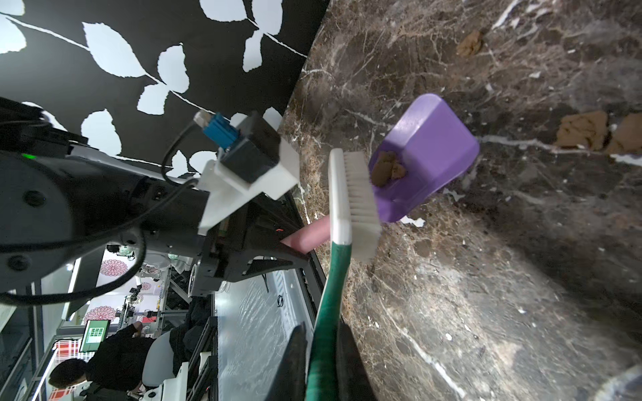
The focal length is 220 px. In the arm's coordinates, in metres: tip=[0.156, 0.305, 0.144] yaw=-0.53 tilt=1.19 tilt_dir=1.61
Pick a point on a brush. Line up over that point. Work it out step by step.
Brush: at (355, 226)
Where the gripper would land: (463, 328)
Error right in the image ≈ 0.003 m
Error up in the image ≈ 0.048 m
Image right, in the arm's axes = (cos(yaw), sin(yaw)) = (cos(-0.53), sin(-0.53)) = (0.863, -0.506)
Image up, in the arm's axes = (-sin(yaw), cos(yaw)) = (0.506, 0.863)
Move = error right × image right + error up × image up = 0.003 × (0.863, -0.506) + 0.048 × (0.506, 0.863) = (0.027, 0.040) m
Goal = tip + move = (0.156, 0.305) + (0.027, 0.040) = (0.183, 0.345) m
Distance to move = √(0.027² + 0.040²) = 0.048 m
Lined up before moving (within 0.02 m)? 0.048 ≥ 0.02, so no
